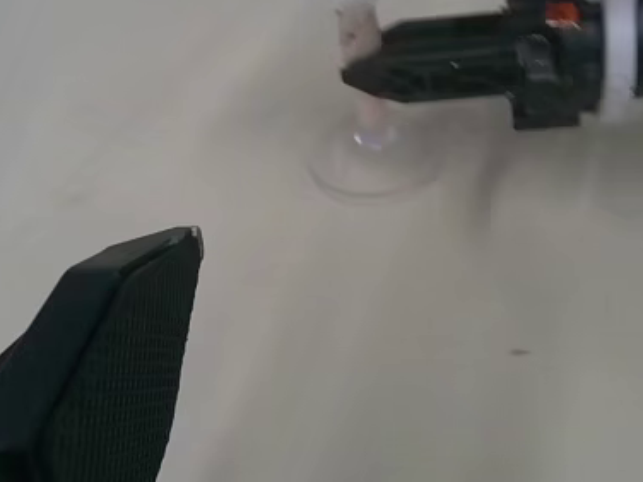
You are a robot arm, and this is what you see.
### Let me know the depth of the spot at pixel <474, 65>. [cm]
24.9cm

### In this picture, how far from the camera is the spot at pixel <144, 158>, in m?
0.332m

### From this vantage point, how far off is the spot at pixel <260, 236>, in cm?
29.3cm

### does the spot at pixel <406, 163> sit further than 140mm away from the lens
yep

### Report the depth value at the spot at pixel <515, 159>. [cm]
30.6cm

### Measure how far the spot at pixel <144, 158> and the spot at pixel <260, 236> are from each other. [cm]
8.1cm

